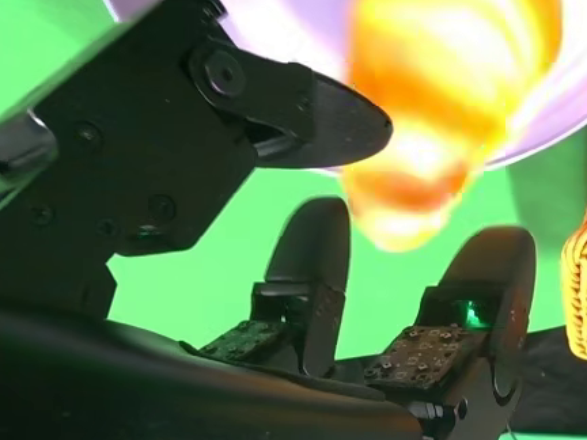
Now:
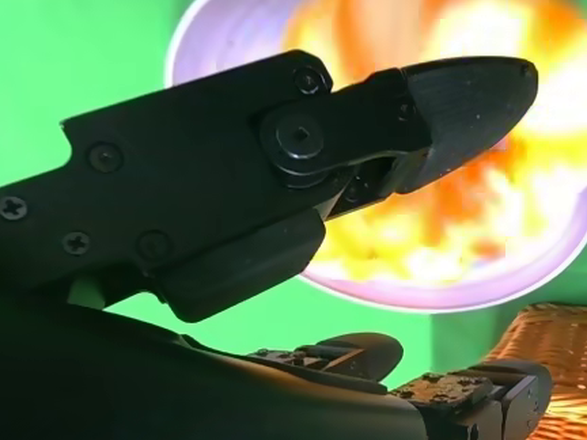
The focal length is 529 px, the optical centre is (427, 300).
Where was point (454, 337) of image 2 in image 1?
[539, 186]
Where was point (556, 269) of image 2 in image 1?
out of view
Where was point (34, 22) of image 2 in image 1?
out of view
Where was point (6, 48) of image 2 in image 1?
out of view
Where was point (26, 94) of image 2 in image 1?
out of view
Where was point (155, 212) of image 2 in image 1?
on the gripper
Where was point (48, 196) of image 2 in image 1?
on the gripper
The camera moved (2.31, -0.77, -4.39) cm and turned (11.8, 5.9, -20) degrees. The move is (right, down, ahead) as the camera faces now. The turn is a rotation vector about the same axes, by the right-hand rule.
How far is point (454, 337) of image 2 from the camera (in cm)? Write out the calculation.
In image 1: (539, 186)
Lens distortion: small
Corrected for the turn = (539, 186) rotated by (-11.8, -5.9, 20) degrees = (495, 330)
Parallax in x = 495 - 454 = 41 px
Pixels from centre = 495 - 427 = 68 px
Depth = (focal length * move right - pixels from centre * move ahead) / parallax = (529 * 2.31 - 68 * (-4.39)) / 41 = (1221.99 - (-298.52)) / 41 = 1520.51 / 41 = 37.1 cm
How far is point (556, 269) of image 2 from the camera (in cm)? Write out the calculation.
In image 1: out of view, so can't triangulate
Depth ~ 26.4 cm
